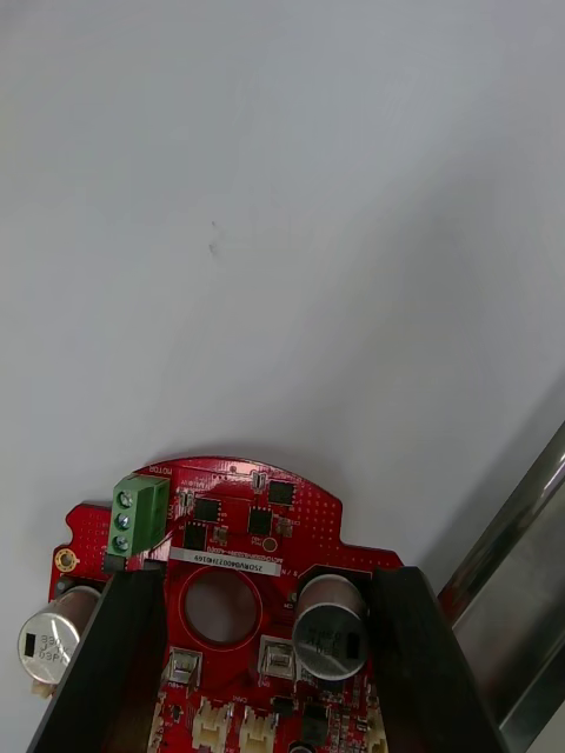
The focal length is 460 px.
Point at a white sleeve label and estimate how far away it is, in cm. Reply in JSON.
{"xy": [175, 553], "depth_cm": 11.6}
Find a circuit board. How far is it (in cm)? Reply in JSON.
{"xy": [271, 534], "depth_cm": 11.6}
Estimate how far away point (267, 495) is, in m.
0.117
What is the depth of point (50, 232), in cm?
11.9
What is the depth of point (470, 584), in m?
0.131
